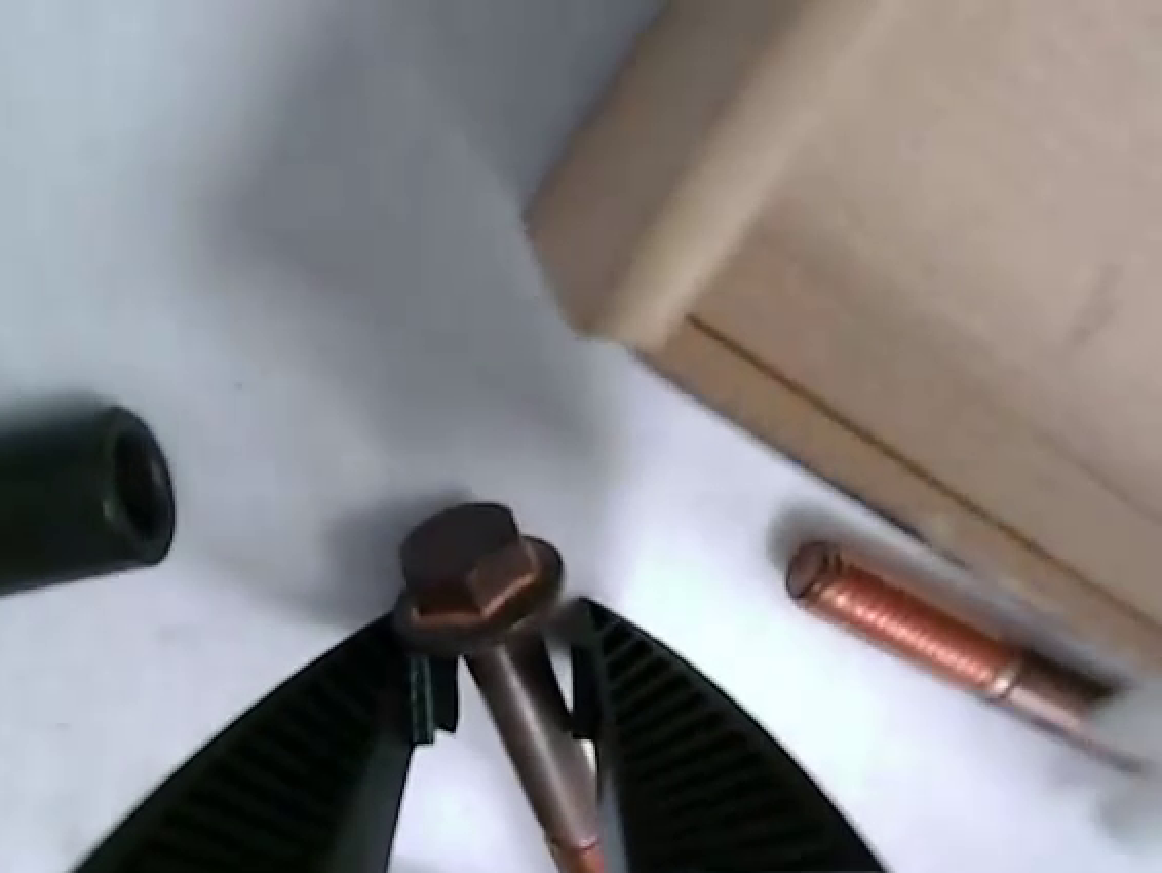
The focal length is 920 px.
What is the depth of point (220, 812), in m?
0.09
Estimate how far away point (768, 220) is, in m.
0.10
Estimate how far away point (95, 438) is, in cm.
9.7
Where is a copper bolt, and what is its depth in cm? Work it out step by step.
Location: (836, 586)
Edge pixels: (790, 562), (1087, 714)
Size in pixels = √((1087 - 790)² + (714 - 562)²) = 334 px
Physical size ≈ 4.5 cm
Depth = focal length × physical size / size in pixels = 920 × 4.5 / 334 = 12.4 cm
